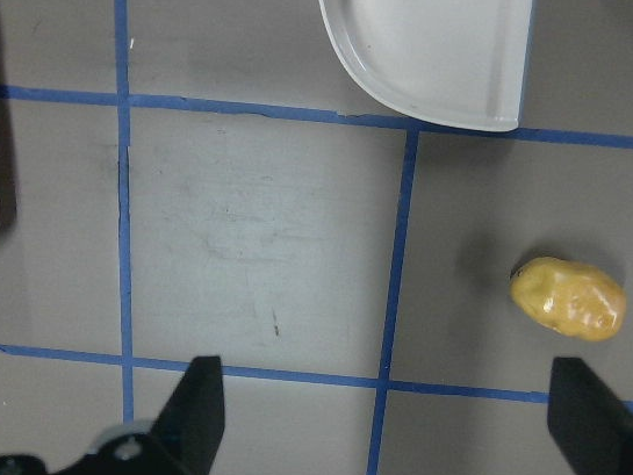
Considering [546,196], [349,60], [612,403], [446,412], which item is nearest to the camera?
[612,403]

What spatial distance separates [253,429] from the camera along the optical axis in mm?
497

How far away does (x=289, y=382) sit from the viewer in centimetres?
48.9

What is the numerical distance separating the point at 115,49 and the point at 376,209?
0.257 m

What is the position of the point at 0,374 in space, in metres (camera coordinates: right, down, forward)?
(-0.293, 0.127, 0.510)

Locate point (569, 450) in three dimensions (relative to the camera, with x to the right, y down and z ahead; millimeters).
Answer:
(60, 51, 124)

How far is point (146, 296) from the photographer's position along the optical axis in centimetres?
48.8

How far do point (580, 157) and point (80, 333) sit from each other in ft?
1.528

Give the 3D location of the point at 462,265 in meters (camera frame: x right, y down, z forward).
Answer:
(0.128, 0.024, 0.462)

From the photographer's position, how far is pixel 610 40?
42.8 centimetres

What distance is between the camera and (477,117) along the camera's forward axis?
16.96 inches

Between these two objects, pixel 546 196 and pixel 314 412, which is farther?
pixel 314 412

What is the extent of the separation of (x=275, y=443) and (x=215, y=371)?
0.396 metres

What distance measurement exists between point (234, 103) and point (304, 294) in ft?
0.572

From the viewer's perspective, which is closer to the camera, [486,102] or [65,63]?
[486,102]

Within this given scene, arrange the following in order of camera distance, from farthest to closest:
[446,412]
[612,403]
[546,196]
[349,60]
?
1. [446,412]
2. [546,196]
3. [349,60]
4. [612,403]

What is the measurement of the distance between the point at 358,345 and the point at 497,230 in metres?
0.159

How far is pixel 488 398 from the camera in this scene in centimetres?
47.7

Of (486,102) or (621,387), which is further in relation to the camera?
(621,387)

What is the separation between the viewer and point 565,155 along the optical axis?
443 mm

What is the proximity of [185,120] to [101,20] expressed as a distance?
0.105 m

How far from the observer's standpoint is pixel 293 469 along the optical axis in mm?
500

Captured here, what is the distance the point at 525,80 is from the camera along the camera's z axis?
0.437 metres
